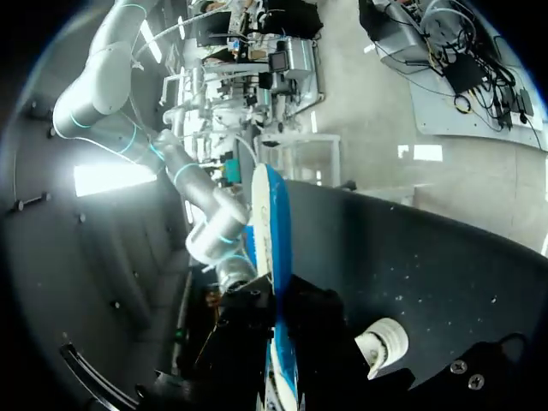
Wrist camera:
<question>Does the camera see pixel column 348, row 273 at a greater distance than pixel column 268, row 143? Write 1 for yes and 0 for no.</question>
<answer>0</answer>
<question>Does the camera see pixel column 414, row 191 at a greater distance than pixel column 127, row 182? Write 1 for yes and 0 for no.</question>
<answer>0</answer>
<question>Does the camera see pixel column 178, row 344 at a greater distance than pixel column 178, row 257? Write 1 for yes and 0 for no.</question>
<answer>0</answer>
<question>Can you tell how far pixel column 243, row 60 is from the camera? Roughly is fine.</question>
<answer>5 ft</answer>
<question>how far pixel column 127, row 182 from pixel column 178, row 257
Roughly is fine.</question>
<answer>11 ft</answer>
